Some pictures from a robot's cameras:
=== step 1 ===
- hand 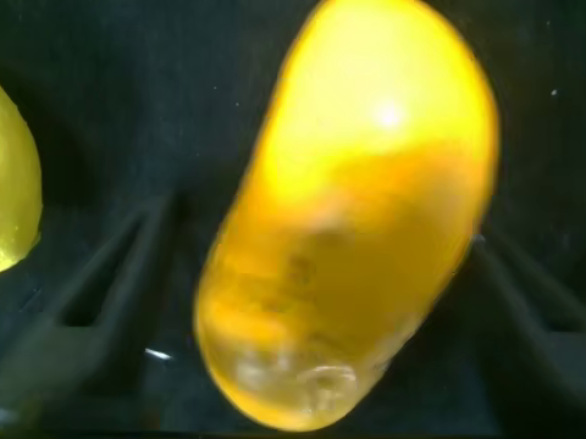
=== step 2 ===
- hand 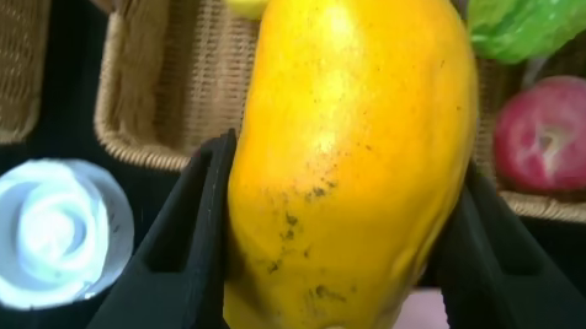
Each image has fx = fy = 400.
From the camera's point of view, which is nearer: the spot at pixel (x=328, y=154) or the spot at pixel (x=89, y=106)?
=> the spot at pixel (x=328, y=154)
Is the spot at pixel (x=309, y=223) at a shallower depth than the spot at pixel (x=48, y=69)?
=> Yes.
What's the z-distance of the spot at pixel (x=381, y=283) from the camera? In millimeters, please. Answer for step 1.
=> 85mm or so.
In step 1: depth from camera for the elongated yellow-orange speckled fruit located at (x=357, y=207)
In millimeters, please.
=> 79mm, roughly.
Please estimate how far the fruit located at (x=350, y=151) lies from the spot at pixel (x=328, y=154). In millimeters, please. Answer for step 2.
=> About 5mm, straight-line.
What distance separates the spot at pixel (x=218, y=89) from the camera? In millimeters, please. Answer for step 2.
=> Maybe 293mm.
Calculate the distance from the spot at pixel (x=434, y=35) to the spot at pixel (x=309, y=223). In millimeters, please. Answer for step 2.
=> approx 49mm
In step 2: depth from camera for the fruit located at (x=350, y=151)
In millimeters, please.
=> Depth: 84mm.
